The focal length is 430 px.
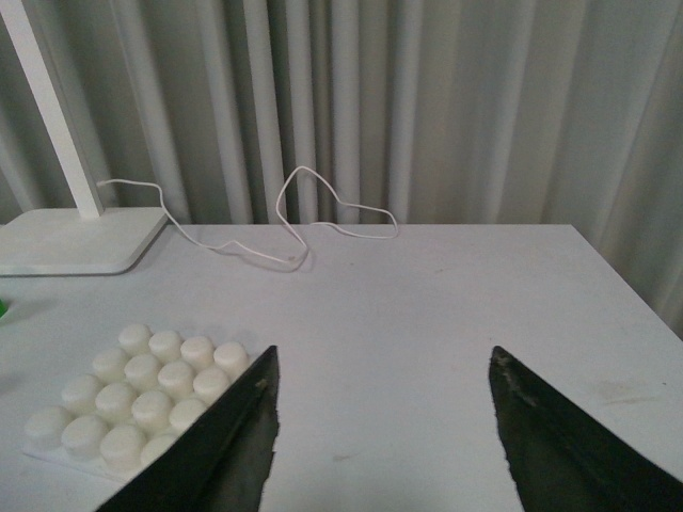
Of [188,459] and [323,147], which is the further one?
[323,147]

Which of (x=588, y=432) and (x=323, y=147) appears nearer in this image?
(x=588, y=432)

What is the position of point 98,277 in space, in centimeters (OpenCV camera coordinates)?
(-28.7, 2.0, 49.8)

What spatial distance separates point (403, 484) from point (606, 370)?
0.683 ft

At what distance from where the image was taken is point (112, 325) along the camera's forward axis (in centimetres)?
42.4

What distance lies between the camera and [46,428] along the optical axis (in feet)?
0.96

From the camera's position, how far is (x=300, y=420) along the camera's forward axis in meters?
0.32

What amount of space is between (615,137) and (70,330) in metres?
0.68

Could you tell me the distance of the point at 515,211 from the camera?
2.061 feet

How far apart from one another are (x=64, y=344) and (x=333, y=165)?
382 millimetres

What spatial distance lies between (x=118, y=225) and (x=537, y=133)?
581mm

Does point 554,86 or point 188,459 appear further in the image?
point 554,86

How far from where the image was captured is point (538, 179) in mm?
602

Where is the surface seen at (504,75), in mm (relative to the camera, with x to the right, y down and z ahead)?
(204, -234, 530)

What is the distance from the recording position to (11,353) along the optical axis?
39.3 cm

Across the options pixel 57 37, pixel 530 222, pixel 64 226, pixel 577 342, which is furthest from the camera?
pixel 530 222

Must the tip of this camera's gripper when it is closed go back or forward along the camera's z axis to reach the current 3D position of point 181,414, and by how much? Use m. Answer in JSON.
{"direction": "forward", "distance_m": 0.198}

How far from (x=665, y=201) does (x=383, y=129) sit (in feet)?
1.27

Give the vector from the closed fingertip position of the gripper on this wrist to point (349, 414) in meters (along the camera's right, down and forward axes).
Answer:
(-0.002, 0.096, 0.228)

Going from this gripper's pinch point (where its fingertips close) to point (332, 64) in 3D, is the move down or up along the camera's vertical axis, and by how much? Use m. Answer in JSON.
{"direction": "up", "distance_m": 0.265}

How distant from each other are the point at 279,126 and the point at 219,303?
255 mm

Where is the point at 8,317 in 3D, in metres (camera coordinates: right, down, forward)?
(-0.347, 0.059, 0.438)

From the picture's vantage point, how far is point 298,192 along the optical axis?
0.60 metres

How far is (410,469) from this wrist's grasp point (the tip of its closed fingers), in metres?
0.23

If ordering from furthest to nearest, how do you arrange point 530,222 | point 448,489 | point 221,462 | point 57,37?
point 530,222 > point 57,37 > point 448,489 > point 221,462

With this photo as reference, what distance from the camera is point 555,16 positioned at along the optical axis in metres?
0.50

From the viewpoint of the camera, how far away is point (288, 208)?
2.043 ft
